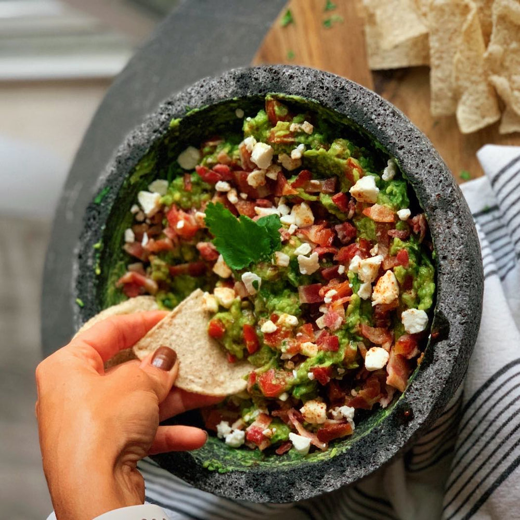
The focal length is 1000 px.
From the camera's point of view, is the cilantro sprig located at x=242, y=236 more than 30 centimetres away?
1) No 2) Yes
Answer:
2)
Seen from the camera, which is farther off, the spot at pixel x=424, y=69 or the stone molcajete bowl located at x=446, y=241?
1) the spot at pixel x=424, y=69 2) the stone molcajete bowl located at x=446, y=241
Answer:
1)
camera to the held tortilla chip located at x=195, y=350 distance pls
1) 27.2 centimetres 2) 50.9 centimetres
Answer:
2)
what is distance of the crumbled goat cheese located at x=385, y=289 to the camera
1) 11.4 centimetres 2) 18.1 centimetres 3) 28.8 centimetres 4) 45.8 centimetres
Answer:
4)
Depth of the spot at pixel x=161, y=45 minus depth of the chopped bacon piece located at x=398, y=371?
1) 40.1 centimetres 2) 9.4 centimetres 3) 4.5 centimetres 4) 19.4 centimetres
Answer:
4)
